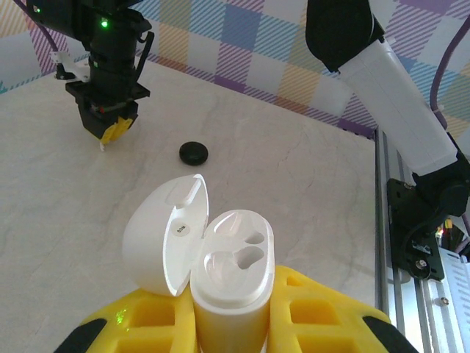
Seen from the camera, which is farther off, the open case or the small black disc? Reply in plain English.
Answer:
The small black disc is further.
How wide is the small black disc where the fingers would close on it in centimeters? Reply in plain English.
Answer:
4.8cm
